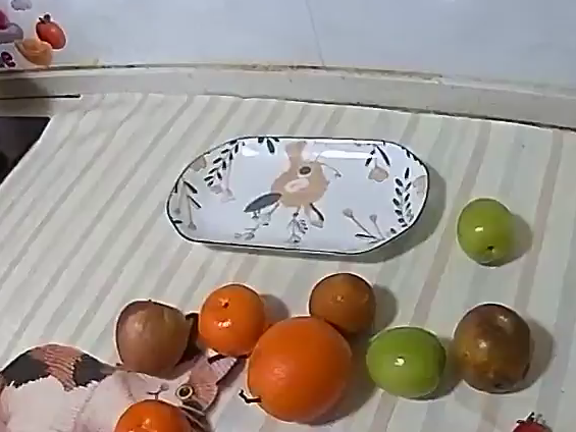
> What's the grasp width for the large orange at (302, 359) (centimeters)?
7.3 cm.
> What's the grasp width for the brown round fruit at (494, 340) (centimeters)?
5.8 cm.
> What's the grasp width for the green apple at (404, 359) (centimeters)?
6.0 cm.
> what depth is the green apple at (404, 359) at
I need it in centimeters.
47.1 cm.
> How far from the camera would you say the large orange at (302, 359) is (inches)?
18.1 in.
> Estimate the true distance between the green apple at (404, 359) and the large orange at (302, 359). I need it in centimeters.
7.6 cm.
